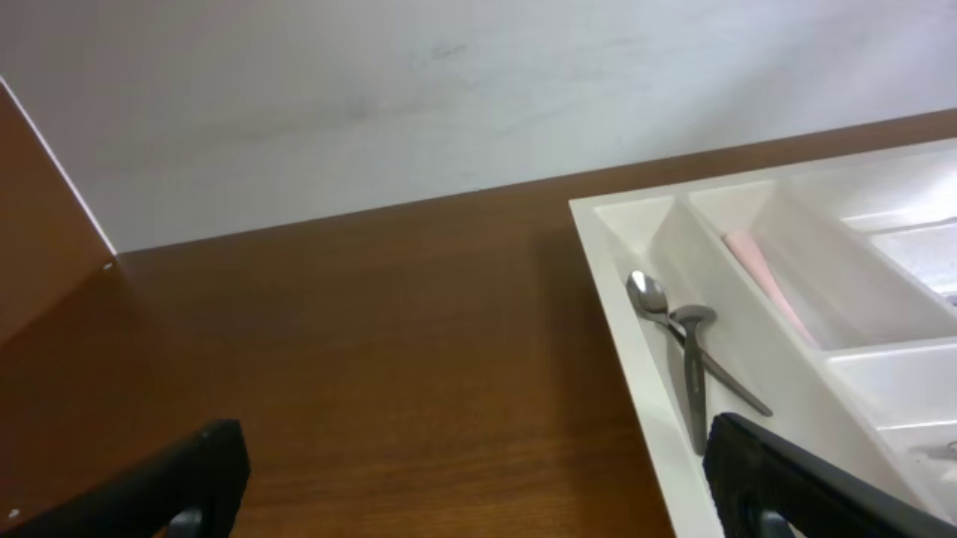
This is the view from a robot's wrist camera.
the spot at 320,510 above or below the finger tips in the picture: below
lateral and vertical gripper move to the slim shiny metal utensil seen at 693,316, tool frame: right 153 millimeters and down 111 millimeters
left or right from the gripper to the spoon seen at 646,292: right
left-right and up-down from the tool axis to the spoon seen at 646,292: right 131 millimeters and down 111 millimeters
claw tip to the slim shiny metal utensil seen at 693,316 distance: 296 millimeters
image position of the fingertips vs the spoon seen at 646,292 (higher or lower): lower
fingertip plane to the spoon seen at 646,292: 264 millimeters
